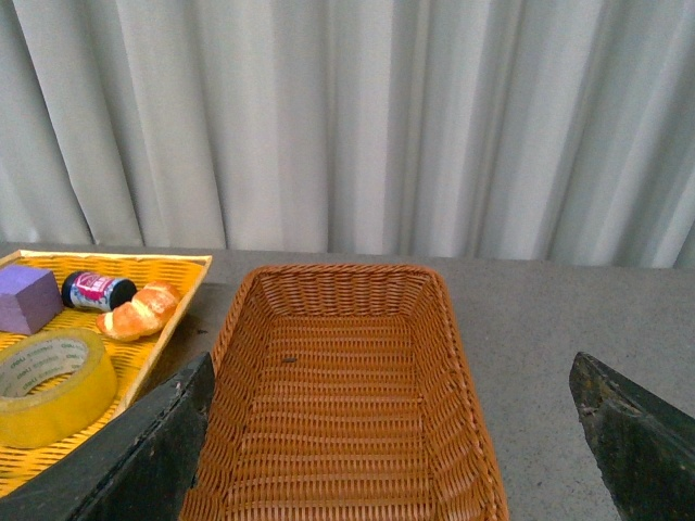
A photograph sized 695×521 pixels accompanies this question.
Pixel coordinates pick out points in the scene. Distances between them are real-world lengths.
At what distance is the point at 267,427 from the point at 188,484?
0.34 meters

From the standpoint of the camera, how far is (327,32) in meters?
0.58

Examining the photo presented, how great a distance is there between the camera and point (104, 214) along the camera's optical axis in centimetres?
70.4

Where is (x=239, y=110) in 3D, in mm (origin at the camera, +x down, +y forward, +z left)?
(-225, 621, 157)

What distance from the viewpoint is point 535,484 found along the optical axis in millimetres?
367

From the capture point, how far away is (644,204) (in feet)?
2.21

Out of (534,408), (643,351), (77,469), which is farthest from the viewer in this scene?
(643,351)

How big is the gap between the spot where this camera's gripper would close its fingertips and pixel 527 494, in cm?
34.0

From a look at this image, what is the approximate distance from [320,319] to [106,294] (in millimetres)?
268

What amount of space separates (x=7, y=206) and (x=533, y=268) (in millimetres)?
875

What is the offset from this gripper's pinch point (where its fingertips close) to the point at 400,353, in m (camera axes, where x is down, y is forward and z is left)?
(0.077, 0.392, -0.051)

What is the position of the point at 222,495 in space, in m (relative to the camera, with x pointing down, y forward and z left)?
(0.184, 0.344, 0.101)

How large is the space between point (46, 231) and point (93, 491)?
83.5 centimetres

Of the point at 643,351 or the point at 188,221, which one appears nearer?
the point at 643,351

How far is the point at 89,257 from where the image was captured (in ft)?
1.94

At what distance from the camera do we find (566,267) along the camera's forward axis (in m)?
0.70

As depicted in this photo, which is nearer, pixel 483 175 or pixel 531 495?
pixel 531 495

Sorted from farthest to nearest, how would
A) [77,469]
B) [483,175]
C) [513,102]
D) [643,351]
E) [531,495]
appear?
[483,175] > [513,102] > [643,351] > [531,495] > [77,469]

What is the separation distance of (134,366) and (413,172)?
48.1cm

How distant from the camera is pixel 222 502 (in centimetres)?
33.9

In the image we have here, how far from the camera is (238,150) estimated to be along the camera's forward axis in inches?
25.70

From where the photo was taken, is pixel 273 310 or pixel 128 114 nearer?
pixel 273 310

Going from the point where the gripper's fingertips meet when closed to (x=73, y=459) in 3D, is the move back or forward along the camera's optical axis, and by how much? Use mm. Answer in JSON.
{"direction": "back", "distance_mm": 35}

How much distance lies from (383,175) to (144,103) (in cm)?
35.2

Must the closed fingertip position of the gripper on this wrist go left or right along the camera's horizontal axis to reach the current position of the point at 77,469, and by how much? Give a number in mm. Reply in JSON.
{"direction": "left", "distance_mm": 48}

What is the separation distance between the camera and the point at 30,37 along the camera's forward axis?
55.2 cm

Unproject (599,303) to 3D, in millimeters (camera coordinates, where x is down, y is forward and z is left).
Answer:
(53, 607, -356)
